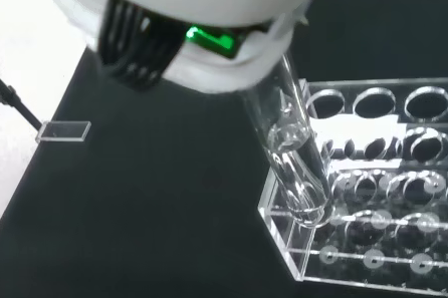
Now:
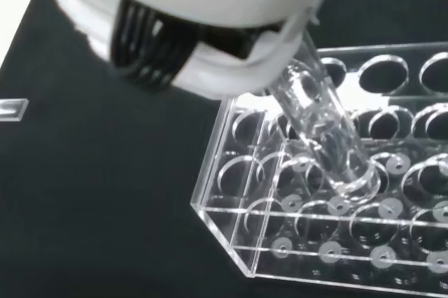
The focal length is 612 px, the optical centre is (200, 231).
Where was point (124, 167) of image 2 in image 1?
[180, 182]
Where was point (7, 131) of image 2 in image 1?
[71, 150]
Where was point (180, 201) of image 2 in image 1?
[233, 213]
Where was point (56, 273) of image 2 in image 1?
[118, 275]
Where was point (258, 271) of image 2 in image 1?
[307, 274]
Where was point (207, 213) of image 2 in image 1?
[271, 217]
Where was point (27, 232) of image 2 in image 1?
[91, 239]
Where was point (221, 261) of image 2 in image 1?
[272, 266]
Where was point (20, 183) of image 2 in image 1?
[84, 195]
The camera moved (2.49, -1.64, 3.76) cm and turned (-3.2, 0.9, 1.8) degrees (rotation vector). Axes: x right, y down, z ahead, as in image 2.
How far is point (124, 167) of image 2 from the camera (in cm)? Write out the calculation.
Same point in image 1: (180, 182)
Lens distortion: small
With the camera's turn undone = (180, 182) rotated by (3.2, -0.9, -1.8) degrees = (168, 148)
Shift in x = 168 − 124 = 44 px
Pixels from centre = 168 − 200 = -32 px
Depth = (focal length × move right − pixels from centre × move ahead) / shift = (612 × 2.49 − (-32) × 3.76) / 44 = (1523.88 − (-120.32)) / 44 = 1644.2 / 44 = 37.4 cm
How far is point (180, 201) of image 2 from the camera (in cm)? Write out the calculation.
Same point in image 1: (233, 213)
Lens distortion: small
With the camera's turn undone = (233, 213) rotated by (3.2, -0.9, -1.8) degrees = (222, 178)
Shift in x = 222 − 180 = 42 px
Pixels from centre = 222 − 200 = 22 px
Depth = (focal length × move right − pixels from centre × move ahead) / shift = (612 × 2.49 − 22 × 3.76) / 42 = (1523.88 − 82.72) / 42 = 1441.16 / 42 = 34.3 cm
